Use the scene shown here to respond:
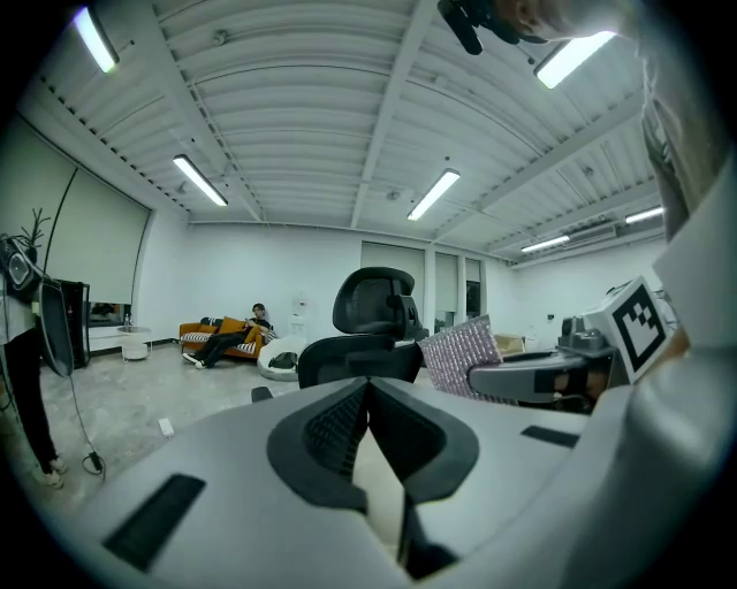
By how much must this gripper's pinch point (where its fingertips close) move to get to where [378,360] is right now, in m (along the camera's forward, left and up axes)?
(0.356, -0.023, -0.137)

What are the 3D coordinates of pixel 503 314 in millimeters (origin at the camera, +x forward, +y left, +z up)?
(4159, -3877, -622)

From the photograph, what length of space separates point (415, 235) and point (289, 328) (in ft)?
11.03

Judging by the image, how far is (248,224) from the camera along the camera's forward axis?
312.3cm

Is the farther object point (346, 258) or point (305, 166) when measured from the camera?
point (346, 258)

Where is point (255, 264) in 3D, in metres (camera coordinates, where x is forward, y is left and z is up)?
(3.117, 2.258, 0.583)

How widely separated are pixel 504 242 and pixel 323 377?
4848mm

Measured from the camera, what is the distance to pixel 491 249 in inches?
152.58

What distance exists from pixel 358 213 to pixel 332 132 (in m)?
1.50

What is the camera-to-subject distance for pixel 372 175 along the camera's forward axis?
2149 millimetres

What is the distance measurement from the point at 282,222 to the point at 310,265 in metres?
1.06

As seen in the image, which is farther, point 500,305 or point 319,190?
point 500,305

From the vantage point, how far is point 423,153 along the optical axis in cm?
167.3

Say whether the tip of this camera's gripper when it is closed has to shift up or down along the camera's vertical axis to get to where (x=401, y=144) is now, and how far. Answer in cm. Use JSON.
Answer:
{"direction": "up", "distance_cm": 173.2}

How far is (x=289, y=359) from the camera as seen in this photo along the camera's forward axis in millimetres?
2446

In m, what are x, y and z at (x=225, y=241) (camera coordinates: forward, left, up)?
(2.977, 2.996, 1.097)

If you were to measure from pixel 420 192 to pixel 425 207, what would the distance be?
0.953ft

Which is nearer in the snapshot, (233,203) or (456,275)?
(233,203)

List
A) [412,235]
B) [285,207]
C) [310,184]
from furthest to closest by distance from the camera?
[412,235] → [285,207] → [310,184]

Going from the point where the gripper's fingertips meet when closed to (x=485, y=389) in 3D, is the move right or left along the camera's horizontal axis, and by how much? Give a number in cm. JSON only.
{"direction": "right", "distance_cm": 9.4}

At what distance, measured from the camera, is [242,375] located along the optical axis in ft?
6.68

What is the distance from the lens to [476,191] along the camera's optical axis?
85.60 inches

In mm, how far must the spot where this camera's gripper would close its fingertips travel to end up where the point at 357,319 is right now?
338

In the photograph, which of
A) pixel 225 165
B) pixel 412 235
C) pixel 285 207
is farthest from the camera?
pixel 412 235

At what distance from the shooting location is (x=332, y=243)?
3519 mm

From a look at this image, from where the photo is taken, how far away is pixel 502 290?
423.3 cm

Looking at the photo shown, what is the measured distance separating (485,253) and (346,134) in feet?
14.12
